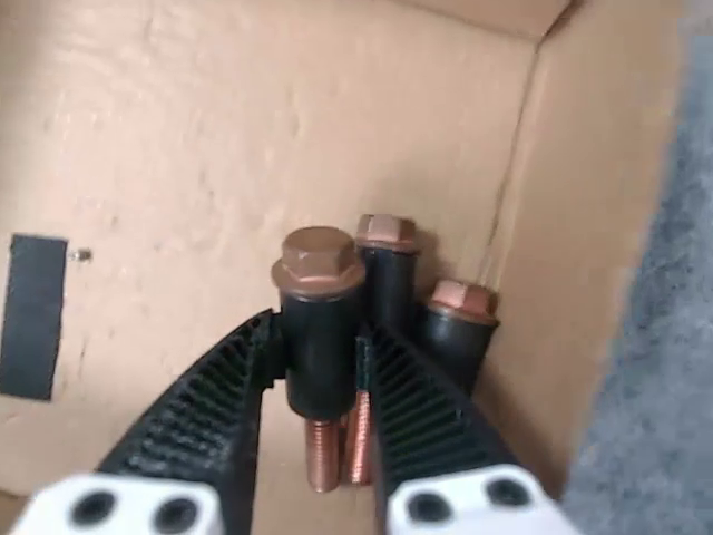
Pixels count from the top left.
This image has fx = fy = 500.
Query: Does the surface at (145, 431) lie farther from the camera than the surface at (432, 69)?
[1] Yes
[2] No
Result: 2
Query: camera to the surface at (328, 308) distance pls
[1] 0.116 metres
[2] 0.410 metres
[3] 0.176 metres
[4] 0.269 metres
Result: 1
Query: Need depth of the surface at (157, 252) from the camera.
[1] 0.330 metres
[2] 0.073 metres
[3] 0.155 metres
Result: 3
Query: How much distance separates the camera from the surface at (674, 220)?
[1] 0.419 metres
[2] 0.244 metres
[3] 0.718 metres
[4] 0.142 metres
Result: 4
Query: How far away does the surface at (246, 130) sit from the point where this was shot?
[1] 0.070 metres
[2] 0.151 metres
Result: 2
